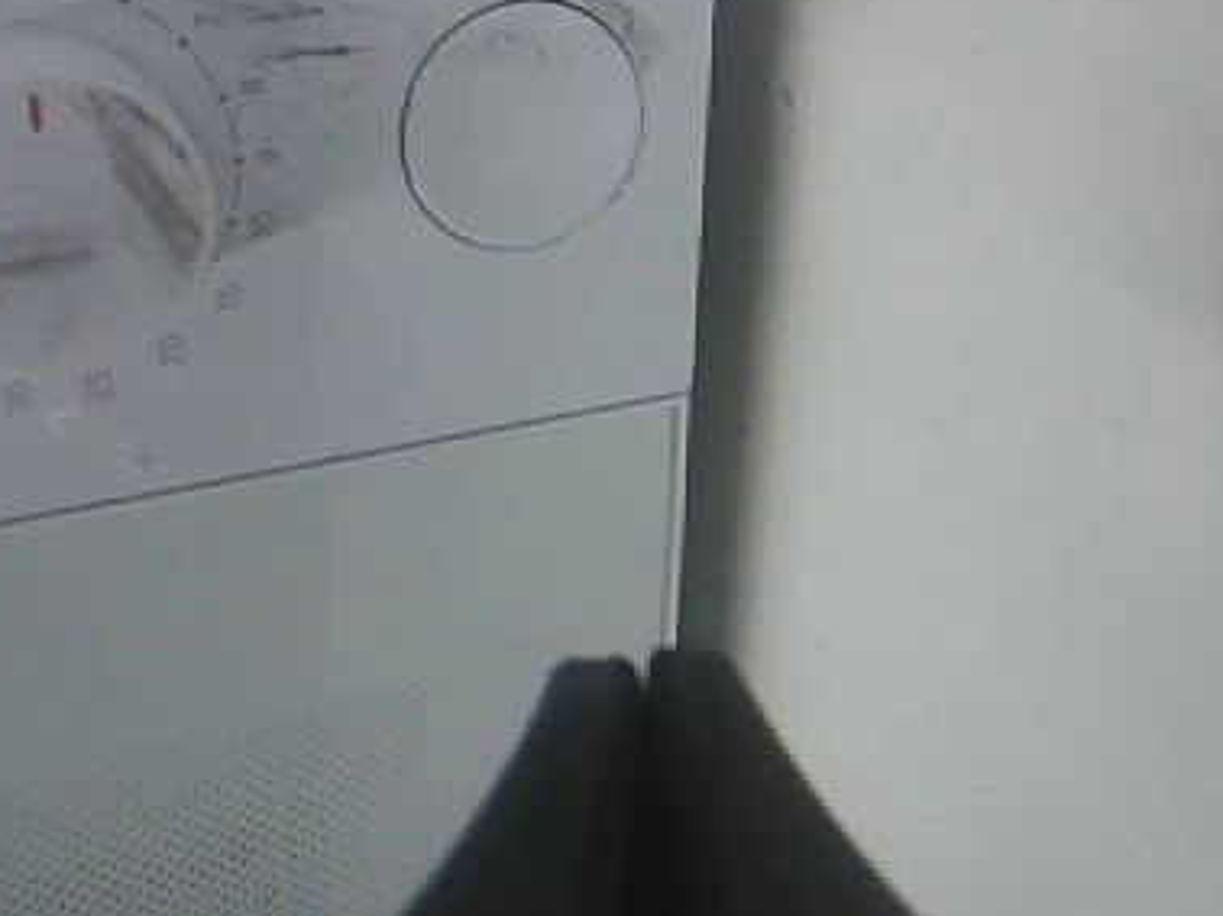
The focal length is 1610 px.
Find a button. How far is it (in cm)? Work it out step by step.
Position in the image: (525, 121)
Edge pixels: (431, 218), (612, 37)
Size in the image = √((612 − 431)² + (218 − 37)²) = 256 px
Actual size ≈ 3.5 cm
Distance from the camera = focal length × actual size ÷ size in the image = 1610 × 3.5 ÷ 256 = 22.0 cm
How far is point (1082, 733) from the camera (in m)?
0.20
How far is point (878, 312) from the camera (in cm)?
23.2
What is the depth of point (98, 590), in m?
0.22
